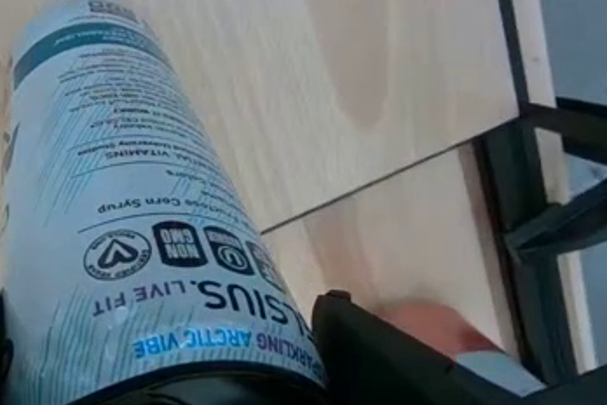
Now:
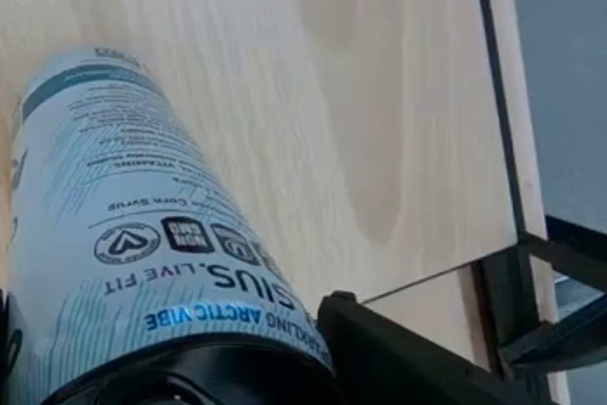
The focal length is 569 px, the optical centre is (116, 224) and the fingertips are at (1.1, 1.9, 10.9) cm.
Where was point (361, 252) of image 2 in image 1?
[348, 135]
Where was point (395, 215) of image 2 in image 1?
[382, 93]
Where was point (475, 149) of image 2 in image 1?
[469, 18]
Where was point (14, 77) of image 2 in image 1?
out of view
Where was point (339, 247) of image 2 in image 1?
[323, 132]
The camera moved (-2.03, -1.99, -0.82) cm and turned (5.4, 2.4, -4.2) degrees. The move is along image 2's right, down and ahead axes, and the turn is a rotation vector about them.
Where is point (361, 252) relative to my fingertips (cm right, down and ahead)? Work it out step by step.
In image 1: (348, 135)
Lens distortion: small
Corrected for the turn = (348, 135) rotated by (-5.4, -2.4, 4.2) degrees = (323, 206)
Shift in y = 206 − 252 = -46 px
Pixels from centre = 206 − 224 = -18 px
Depth = (focal length × move down − pixels from centre × move ahead) / shift = (569 × (-1.99) − (-18) × (-0.82)) / (-46) = (-1132.31 − 14.76) / (-46) = -1147.07 / (-46) = 24.9 cm
Right of the camera = (x − centre x) × depth / focal length = (361 − 116) × 24.9 / 569 = 10.7 cm
Down from the camera = (y − centre y) × depth / focal length = (252 − 224) × 24.9 / 569 = 1.2 cm
From the fingertips = (right, down, depth) − fingertips = (10.7, 1.2, 24.9) − (1.1, 1.9, 10.9) = (9.6, -0.7, 14.0) cm
Is that point where the fingertips would close? no
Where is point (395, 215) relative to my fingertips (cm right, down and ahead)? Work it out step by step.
In image 1: (382, 93)
Lens distortion: small
Corrected for the turn = (382, 93) rotated by (-5.4, -2.4, 4.2) degrees = (356, 168)
Shift in y = 168 − 215 = -47 px
Pixels from centre = 168 − 224 = -56 px
Depth = (focal length × move down − pixels from centre × move ahead) / shift = (569 × (-1.99) − (-56) × (-0.82)) / (-47) = (-1132.31 − 45.92) / (-47) = -1178.23 / (-47) = 25.1 cm
Right of the camera = (x − centre x) × depth / focal length = (395 − 116) × 25.1 / 569 = 12.3 cm
Down from the camera = (y − centre y) × depth / focal length = (215 − 224) × 25.1 / 569 = -0.4 cm
From the fingertips = (right, down, depth) − fingertips = (12.3, -0.4, 25.1) − (1.1, 1.9, 10.9) = (11.2, -2.3, 14.2) cm
Is that point where the fingertips would close? no
